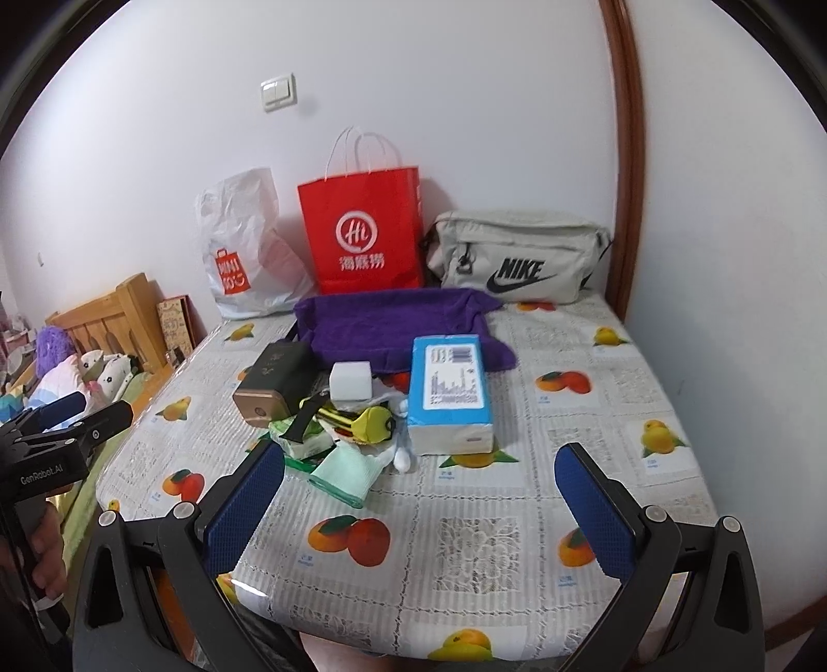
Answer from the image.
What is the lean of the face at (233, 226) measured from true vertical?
About 10°
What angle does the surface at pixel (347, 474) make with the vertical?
About 87°
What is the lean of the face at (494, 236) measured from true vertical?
About 32°
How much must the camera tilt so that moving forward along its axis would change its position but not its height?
About 33°
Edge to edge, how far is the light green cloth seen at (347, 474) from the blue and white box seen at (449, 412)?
About 1.9 cm
